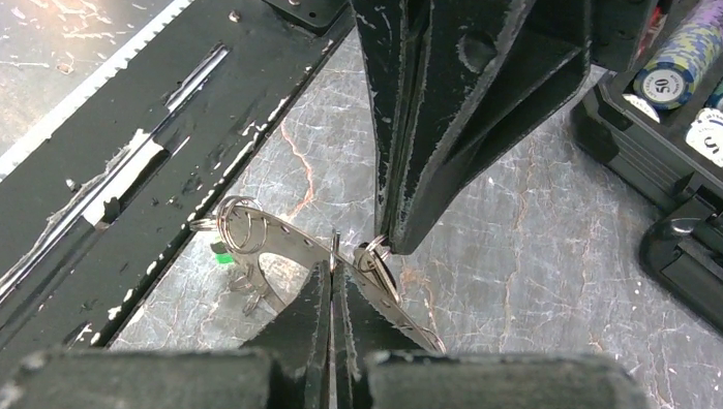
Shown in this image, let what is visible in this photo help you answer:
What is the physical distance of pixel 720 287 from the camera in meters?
0.320

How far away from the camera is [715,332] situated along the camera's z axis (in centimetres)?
33.2

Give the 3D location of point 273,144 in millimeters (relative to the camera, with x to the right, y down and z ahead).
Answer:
(-65, -44, 325)

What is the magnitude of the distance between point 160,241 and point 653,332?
1.127 ft

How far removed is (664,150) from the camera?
322 mm

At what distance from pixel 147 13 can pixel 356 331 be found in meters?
0.359

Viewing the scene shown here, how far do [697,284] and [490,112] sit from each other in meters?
0.292

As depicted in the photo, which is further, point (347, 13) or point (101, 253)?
point (347, 13)

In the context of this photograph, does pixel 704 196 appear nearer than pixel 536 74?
No

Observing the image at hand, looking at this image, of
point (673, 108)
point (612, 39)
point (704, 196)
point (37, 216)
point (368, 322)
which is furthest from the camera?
point (673, 108)

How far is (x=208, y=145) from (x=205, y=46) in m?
0.088

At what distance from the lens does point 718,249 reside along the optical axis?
335 mm

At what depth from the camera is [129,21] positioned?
1.127 ft

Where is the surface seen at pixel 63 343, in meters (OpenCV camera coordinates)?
(-0.170, 0.079, 0.241)

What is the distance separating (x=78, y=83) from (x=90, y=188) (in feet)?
0.285

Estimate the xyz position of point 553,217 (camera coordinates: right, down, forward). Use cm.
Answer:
(14.5, 1.0, 34.7)

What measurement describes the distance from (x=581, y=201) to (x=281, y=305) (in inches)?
9.68

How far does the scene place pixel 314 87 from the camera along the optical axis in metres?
0.355

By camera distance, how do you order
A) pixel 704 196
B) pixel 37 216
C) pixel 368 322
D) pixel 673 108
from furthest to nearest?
pixel 673 108 > pixel 704 196 > pixel 37 216 > pixel 368 322

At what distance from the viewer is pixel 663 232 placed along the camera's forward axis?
0.327m

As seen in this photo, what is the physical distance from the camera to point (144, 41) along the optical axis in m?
0.338

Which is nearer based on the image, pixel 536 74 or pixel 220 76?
pixel 536 74

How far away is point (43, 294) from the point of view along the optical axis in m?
0.249
